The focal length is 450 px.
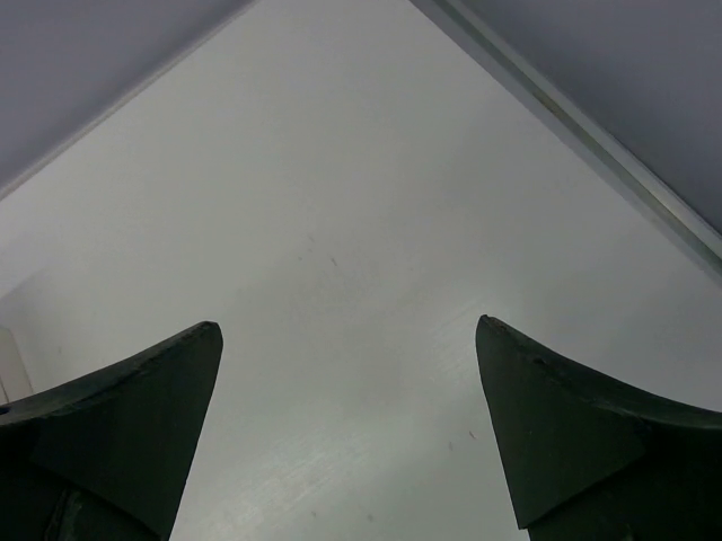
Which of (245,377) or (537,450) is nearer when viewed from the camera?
(537,450)

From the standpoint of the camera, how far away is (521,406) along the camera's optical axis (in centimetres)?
10.9

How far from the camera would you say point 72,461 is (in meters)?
0.075

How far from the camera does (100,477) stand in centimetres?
8.3

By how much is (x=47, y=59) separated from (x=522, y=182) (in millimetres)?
430

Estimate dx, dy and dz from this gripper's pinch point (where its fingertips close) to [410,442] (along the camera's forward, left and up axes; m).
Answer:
(0.167, -0.038, -0.101)

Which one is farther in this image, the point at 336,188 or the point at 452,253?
the point at 336,188

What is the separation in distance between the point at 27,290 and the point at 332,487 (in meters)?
0.351

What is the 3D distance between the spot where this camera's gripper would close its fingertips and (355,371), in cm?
19.7

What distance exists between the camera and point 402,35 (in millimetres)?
417

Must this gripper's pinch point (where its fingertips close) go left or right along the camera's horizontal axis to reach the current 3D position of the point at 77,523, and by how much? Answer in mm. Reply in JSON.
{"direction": "left", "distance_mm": 44}

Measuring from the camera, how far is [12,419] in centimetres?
7.1

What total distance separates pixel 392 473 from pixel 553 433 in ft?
0.813

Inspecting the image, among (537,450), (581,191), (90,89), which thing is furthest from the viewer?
(90,89)

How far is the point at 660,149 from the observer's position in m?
0.325

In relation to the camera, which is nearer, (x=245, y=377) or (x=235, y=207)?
(x=245, y=377)

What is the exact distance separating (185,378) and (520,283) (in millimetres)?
268

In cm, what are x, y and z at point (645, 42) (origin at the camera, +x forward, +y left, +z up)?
(28.5, -18.3, 15.0)

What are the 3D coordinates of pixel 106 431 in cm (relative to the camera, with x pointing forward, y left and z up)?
(8.5, 4.9, -3.0)

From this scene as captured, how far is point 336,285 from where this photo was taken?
1.184 feet

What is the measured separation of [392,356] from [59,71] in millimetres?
401

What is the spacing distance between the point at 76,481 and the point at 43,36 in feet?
1.474

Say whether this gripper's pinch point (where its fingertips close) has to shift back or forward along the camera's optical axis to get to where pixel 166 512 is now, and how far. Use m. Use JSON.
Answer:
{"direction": "back", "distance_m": 0.039}

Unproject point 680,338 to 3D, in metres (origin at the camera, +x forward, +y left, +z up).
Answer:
(0.298, -0.214, -0.044)

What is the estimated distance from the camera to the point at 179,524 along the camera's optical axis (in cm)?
33.5

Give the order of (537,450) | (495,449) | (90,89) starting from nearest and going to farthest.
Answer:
(537,450) → (495,449) → (90,89)

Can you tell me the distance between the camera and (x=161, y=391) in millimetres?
107
